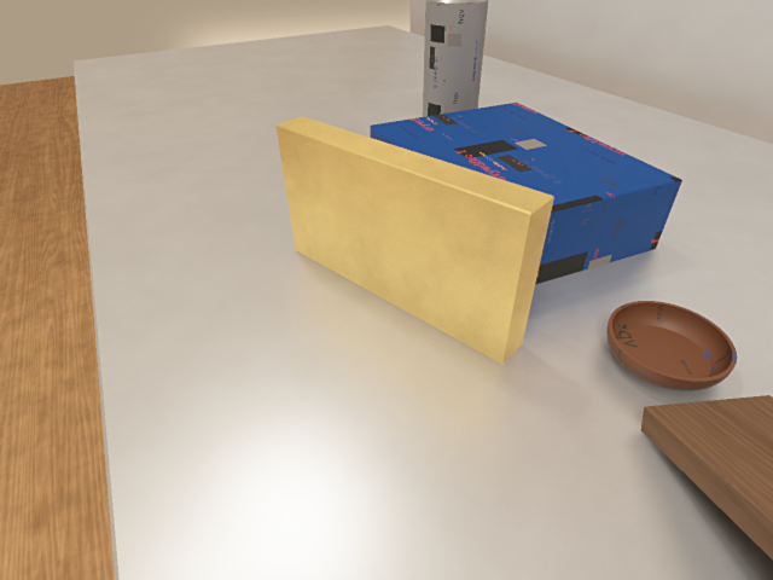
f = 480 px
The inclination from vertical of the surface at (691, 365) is 90 deg.
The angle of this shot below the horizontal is 38 deg.
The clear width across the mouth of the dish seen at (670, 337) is 55 millimetres.
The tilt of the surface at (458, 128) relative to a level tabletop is 0 deg.
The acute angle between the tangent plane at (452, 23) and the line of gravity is 0 deg.
